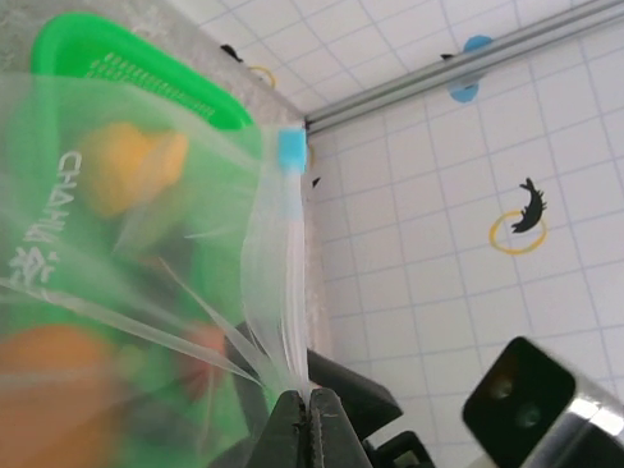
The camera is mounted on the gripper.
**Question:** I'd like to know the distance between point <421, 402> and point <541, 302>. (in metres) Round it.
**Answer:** It comes to 0.23 meters.

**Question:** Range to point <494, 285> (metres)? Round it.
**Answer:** Point <494, 285> sits about 0.75 meters away.

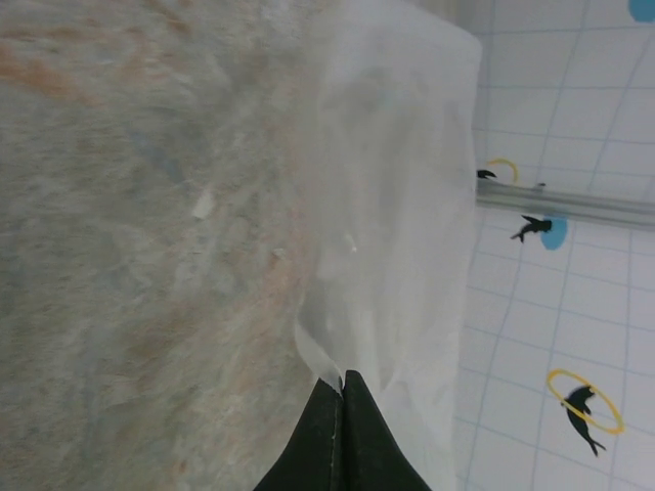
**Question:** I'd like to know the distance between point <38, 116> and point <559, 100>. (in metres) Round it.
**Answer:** It comes to 0.66 meters.

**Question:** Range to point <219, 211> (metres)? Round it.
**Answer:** Point <219, 211> sits about 0.15 meters away.

